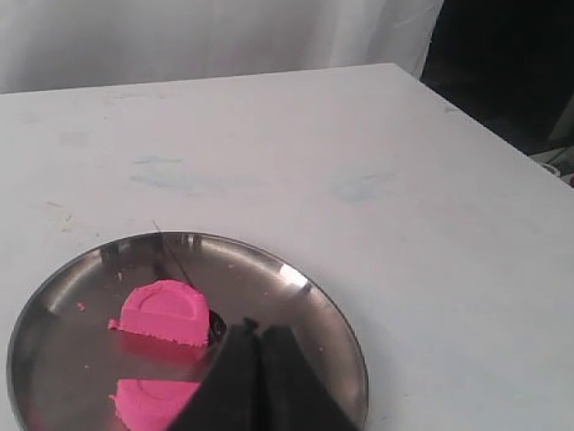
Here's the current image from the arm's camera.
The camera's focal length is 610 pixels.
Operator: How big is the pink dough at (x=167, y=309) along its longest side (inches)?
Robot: Measured end to end, the pink dough at (x=167, y=309) is approximately 2.5 inches.
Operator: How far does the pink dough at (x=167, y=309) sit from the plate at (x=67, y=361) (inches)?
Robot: Between the plate at (x=67, y=361) and the pink dough at (x=167, y=309), the distance is 3.1 inches.
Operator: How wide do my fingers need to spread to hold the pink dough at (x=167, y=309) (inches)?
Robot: The span of the pink dough at (x=167, y=309) from edge to edge is 1.7 inches.
